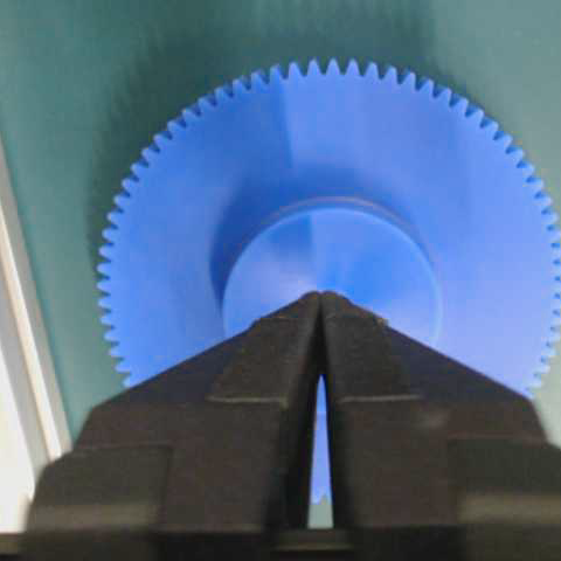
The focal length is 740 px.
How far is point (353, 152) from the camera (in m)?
0.189
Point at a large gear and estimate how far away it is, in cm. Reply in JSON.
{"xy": [331, 221], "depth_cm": 18.5}
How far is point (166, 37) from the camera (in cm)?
19.2
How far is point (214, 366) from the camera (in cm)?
11.3
